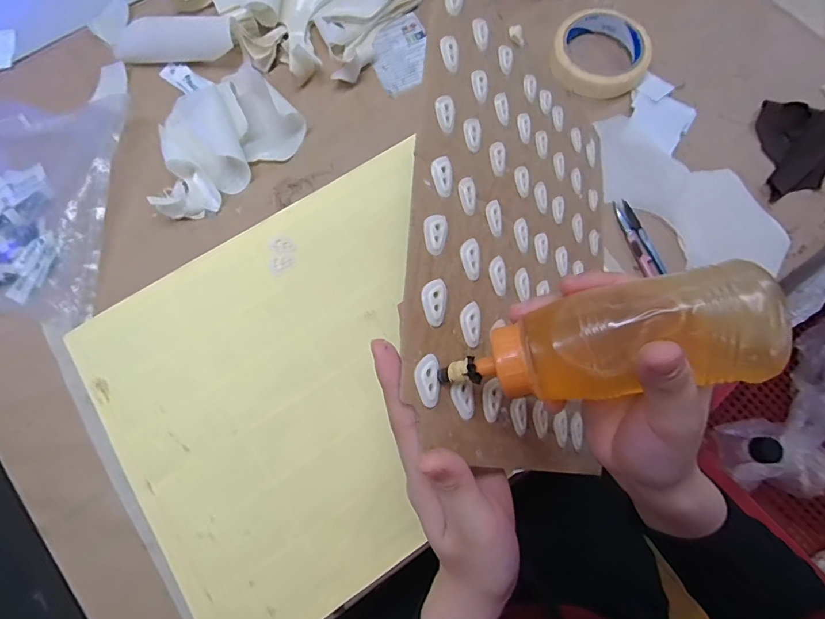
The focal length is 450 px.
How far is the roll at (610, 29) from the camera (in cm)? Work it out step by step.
Endpoints: (551, 54), (652, 54)
Actual span ≈ 10.7 cm
Apparent span = 652 − 551 = 101 px
Distance = focal length × actual span ÷ apparent span = 450 × 10.7 ÷ 101 = 47.7 cm
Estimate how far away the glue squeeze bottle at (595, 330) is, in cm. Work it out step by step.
Endpoints: (439, 371), (791, 330)
Actual span ≈ 15.2 cm
Apparent span = √((791 − 439)² + (371 − 330)²) = 354 px
Distance = focal length × actual span ÷ apparent span = 450 × 15.2 ÷ 354 = 19.3 cm
